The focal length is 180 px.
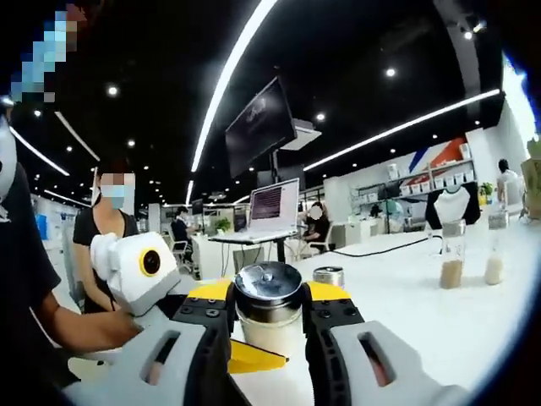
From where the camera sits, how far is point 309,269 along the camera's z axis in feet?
1.778

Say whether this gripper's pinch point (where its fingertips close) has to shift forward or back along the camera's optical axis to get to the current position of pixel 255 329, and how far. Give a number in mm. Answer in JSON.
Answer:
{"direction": "back", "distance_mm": 32}

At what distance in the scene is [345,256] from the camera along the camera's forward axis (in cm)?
64.6

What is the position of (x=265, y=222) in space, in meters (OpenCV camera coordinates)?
(-0.016, 0.104, 0.912)

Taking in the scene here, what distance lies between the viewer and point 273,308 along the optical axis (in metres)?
0.091

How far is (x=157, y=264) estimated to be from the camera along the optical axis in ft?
0.434

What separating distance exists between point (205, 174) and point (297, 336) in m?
5.790

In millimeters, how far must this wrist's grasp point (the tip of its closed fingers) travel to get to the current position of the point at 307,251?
2396

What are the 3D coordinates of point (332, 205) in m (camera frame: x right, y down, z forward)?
(2.036, 0.107, 5.470)

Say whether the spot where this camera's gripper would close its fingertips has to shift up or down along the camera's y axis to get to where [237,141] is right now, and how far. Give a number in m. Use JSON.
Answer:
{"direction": "up", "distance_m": 0.424}

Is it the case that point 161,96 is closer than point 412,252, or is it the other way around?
point 412,252

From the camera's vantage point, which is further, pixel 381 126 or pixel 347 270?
pixel 381 126

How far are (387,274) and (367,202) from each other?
209.82 inches

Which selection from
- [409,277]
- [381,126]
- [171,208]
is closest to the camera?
[409,277]

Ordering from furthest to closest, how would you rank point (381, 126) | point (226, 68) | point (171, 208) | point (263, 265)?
point (171, 208) > point (381, 126) > point (226, 68) > point (263, 265)

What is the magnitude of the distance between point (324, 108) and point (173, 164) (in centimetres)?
420.5

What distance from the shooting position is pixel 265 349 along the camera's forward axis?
0.320 ft

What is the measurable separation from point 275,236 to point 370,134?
443.5 centimetres

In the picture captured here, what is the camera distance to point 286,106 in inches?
26.68

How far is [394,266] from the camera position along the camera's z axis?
388 millimetres

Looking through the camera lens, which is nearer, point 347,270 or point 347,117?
point 347,270

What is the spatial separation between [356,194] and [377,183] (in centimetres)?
78.7

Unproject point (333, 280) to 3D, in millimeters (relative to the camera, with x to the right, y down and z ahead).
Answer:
(83, 101, 205)

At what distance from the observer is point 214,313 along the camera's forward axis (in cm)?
6.6

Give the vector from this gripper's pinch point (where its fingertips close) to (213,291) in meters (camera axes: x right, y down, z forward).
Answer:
(-0.042, -0.006, -0.040)

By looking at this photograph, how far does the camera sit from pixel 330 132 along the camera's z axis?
12.535ft

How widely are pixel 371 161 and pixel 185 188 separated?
6.313m
